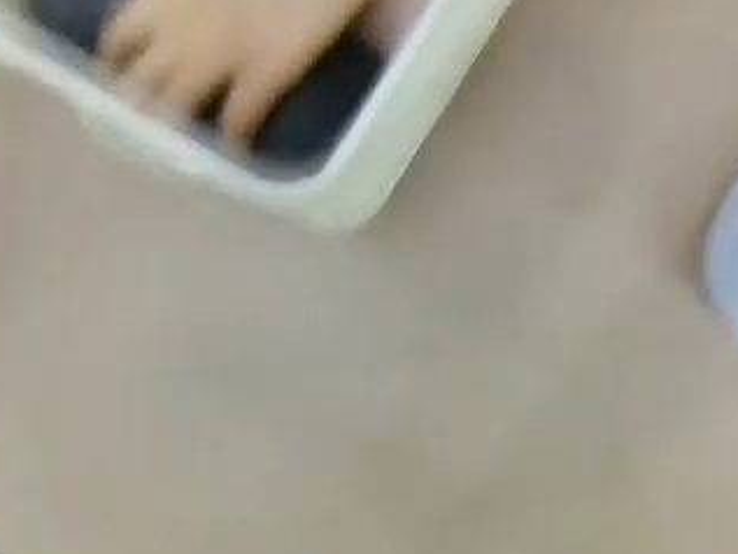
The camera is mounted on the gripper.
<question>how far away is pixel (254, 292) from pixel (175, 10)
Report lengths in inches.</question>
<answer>around 6.8 inches</answer>
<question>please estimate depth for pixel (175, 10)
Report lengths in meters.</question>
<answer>around 0.361 meters</answer>
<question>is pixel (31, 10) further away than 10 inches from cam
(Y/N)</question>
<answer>Y</answer>
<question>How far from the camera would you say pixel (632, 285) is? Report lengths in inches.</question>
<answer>around 17.7 inches</answer>
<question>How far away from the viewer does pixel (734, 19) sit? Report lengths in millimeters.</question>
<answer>around 444 millimeters</answer>
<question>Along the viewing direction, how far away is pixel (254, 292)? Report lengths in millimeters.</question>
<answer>around 473 millimeters</answer>
